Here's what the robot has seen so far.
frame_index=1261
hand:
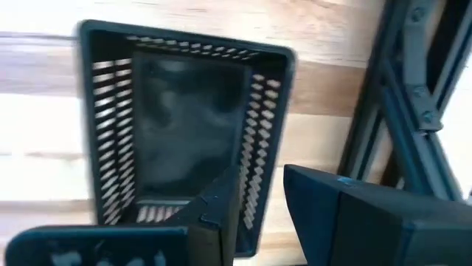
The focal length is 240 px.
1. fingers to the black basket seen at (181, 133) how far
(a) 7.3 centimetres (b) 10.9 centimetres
b
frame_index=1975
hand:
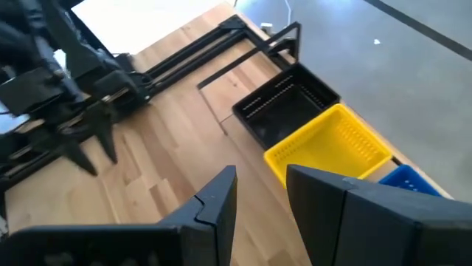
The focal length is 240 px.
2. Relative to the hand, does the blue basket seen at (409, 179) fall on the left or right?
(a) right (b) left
a
